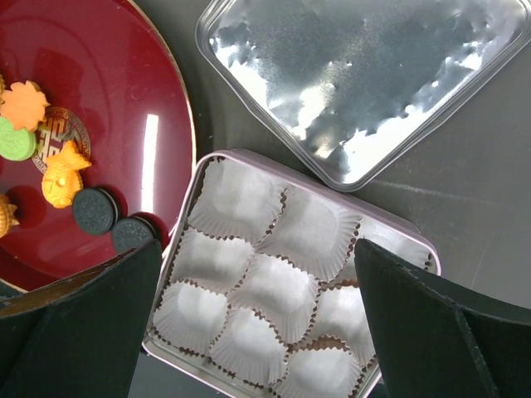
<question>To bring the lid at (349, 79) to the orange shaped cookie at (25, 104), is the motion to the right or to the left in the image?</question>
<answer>Left</answer>
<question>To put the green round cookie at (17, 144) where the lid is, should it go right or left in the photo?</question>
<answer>Right</answer>
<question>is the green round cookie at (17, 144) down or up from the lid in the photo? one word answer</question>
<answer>Down</answer>
